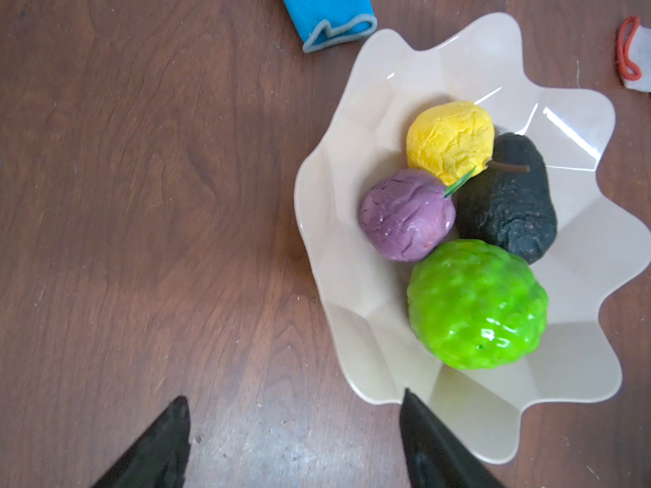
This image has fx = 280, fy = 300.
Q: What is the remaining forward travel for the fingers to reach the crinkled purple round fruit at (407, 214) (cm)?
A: Projected onto the approach axis, the distance from the fingertips to the crinkled purple round fruit at (407, 214) comes to 10.2 cm.
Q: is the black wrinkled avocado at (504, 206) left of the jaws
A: No
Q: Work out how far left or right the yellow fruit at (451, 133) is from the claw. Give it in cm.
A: Relative to the jaws, the side-to-side position of the yellow fruit at (451, 133) is 10.7 cm right.
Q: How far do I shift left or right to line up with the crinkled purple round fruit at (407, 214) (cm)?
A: Lining my fingers up with the crinkled purple round fruit at (407, 214) takes a sideways move of 7.0 cm right.
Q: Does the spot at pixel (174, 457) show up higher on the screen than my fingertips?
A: No.
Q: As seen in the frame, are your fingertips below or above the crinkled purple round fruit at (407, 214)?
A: In the frame, the fingertips are below the crinkled purple round fruit at (407, 214).
